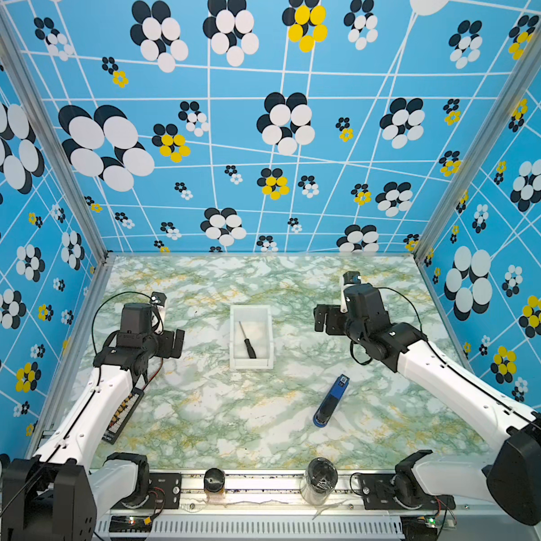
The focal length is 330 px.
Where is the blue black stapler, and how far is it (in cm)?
(321, 416), 81.7 cm
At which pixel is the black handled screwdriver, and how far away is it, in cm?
(252, 353), 95.7 cm
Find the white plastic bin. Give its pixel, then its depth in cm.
(256, 321), 104.0 cm
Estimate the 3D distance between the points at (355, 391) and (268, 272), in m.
0.486
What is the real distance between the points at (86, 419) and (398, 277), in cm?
105.3
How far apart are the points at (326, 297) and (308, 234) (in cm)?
25.4
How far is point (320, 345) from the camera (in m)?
0.992
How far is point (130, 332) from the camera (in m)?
0.641
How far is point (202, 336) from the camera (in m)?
1.013
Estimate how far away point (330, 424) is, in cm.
84.9
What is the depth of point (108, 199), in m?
1.087
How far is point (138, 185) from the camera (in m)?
1.052
